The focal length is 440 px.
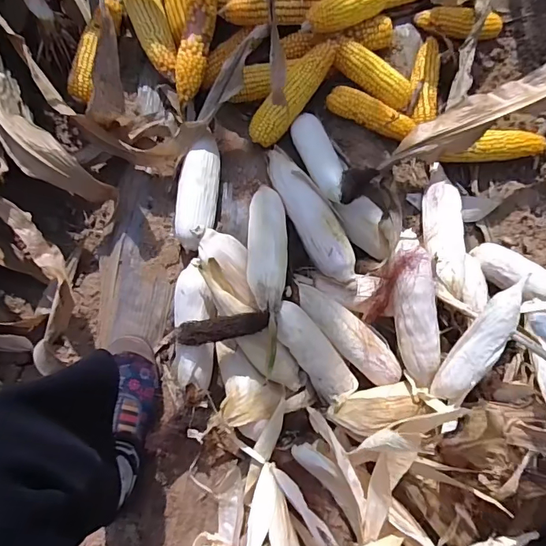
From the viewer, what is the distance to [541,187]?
29.03 inches

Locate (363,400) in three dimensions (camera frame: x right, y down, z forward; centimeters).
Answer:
(12.2, 17.3, 61.6)

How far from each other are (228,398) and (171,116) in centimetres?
43.7

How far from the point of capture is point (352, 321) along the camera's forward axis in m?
0.631

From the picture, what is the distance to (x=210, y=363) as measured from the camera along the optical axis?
64.3 cm

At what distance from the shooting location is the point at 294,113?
0.685 m

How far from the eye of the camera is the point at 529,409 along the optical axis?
1.854 ft

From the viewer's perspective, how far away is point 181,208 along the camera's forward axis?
26.00 inches

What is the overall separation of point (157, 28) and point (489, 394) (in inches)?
28.74

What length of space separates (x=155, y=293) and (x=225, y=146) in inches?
10.52

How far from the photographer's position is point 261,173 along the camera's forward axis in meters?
0.712

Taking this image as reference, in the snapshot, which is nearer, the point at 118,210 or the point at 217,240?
the point at 217,240

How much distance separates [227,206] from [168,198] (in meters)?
0.095

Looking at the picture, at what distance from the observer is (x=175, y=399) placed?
0.658 m

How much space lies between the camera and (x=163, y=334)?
0.674 m

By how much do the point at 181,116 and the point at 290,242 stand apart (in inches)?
10.59

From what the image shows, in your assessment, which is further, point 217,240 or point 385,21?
point 385,21

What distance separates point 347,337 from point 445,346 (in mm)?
138

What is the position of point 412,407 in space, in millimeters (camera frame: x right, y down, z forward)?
(190, 183, 621)

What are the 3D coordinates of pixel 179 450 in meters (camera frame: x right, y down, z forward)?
(-0.139, 0.261, 0.666)
